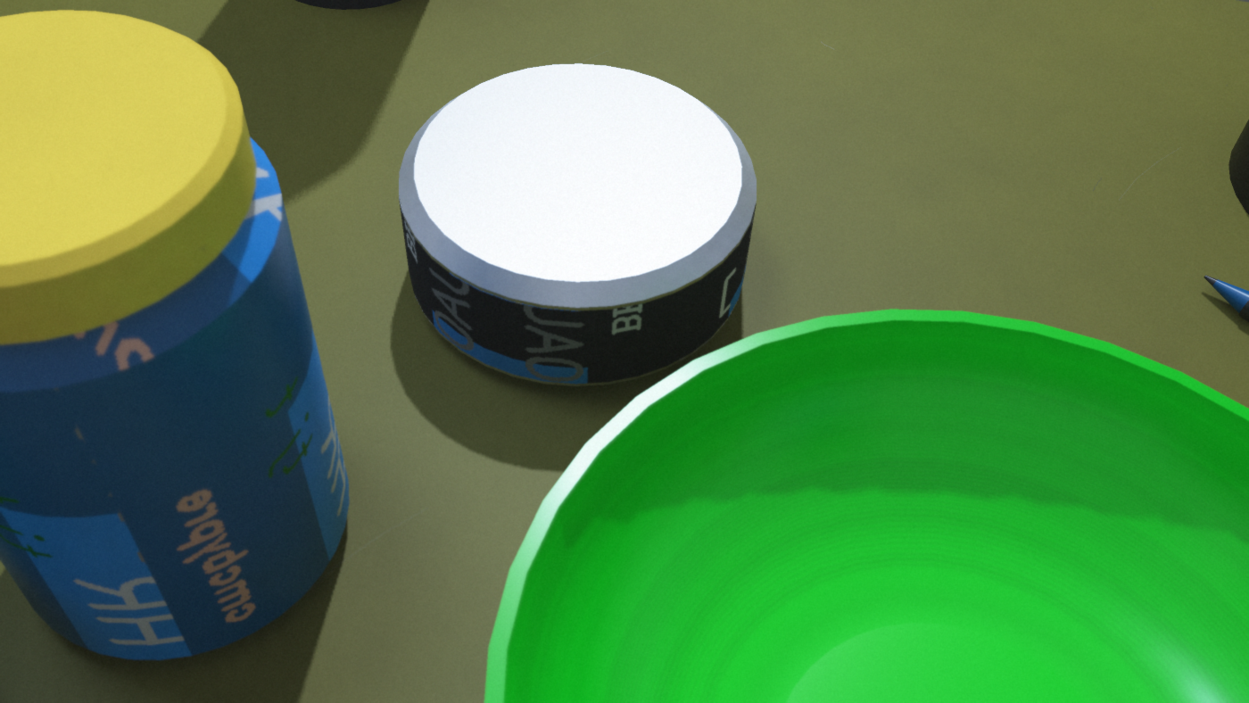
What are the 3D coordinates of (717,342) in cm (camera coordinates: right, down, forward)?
(2.3, -0.2, 29.9)

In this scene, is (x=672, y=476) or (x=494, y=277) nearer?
(x=672, y=476)

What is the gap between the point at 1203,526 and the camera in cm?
24.3

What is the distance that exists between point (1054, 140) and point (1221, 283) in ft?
0.221

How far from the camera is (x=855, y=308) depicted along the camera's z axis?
0.308 meters

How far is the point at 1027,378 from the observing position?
9.96 inches

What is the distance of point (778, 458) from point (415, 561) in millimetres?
79

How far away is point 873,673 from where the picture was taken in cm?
23.9

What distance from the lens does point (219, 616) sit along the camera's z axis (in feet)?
0.748

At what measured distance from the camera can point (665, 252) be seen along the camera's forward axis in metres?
0.269

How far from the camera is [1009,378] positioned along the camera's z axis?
0.832 feet

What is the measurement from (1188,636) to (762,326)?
0.117 m

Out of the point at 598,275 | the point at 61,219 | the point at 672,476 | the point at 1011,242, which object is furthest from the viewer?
the point at 1011,242

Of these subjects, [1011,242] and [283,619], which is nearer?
[283,619]

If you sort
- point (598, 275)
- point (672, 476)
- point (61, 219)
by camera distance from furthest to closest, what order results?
point (598, 275), point (672, 476), point (61, 219)

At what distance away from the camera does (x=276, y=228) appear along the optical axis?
19.3 centimetres

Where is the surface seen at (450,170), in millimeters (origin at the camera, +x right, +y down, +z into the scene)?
(-41, -42, 284)

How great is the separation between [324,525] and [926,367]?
0.416 feet

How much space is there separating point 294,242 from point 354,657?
0.120 metres

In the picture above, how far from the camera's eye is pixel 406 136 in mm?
345

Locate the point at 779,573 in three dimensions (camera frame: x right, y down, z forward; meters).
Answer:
(0.032, 0.045, 0.249)

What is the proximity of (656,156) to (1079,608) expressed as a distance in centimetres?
13.7
